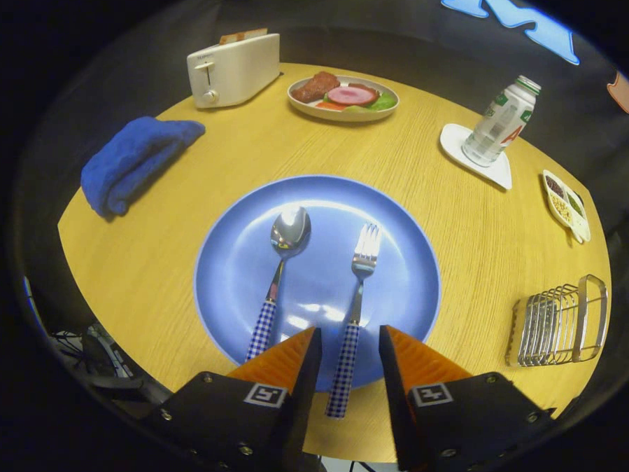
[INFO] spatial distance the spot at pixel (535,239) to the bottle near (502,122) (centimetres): 19.9
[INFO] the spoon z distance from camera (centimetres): 19.1
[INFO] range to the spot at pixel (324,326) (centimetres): 16.9
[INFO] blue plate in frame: Yes.
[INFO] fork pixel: (357,300)
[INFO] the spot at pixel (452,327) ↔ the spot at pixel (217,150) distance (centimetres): 38.0
